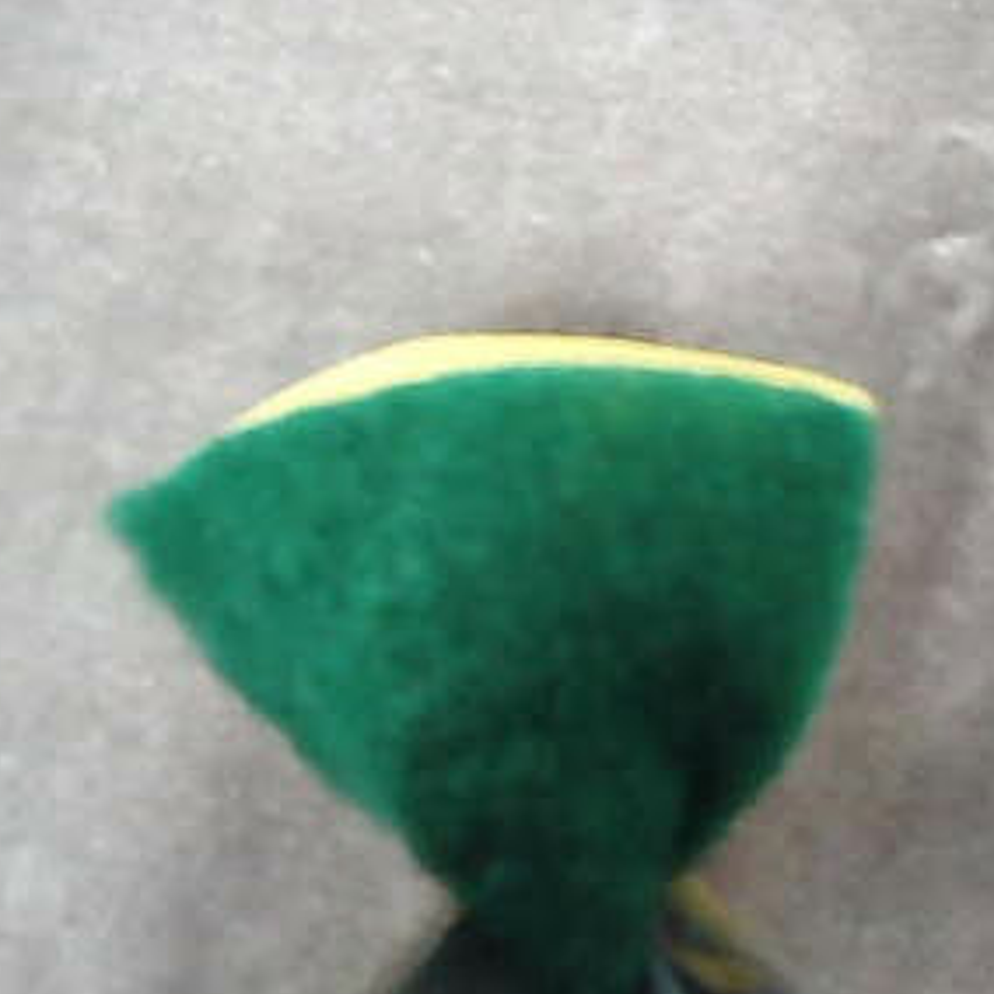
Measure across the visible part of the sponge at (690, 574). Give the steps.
True size ≈ 5.2 cm
Edges: (371, 813), (874, 438)
Apparent size = √((874 - 371)² + (813 - 438)²) = 627 px
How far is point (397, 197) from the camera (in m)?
0.168
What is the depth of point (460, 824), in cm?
11.3
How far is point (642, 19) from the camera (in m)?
0.169
